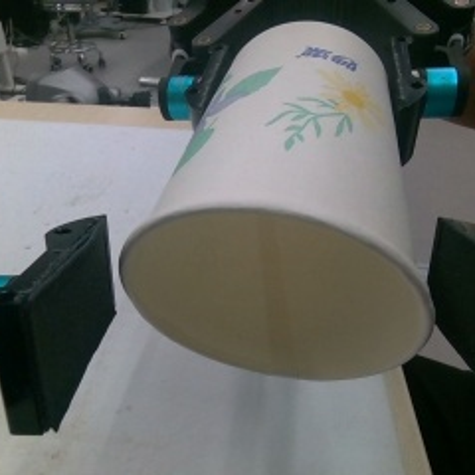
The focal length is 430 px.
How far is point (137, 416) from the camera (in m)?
0.193
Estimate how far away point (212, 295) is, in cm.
9.0
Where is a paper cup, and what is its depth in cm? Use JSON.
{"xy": [270, 278], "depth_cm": 8.2}
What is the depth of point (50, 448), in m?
0.179
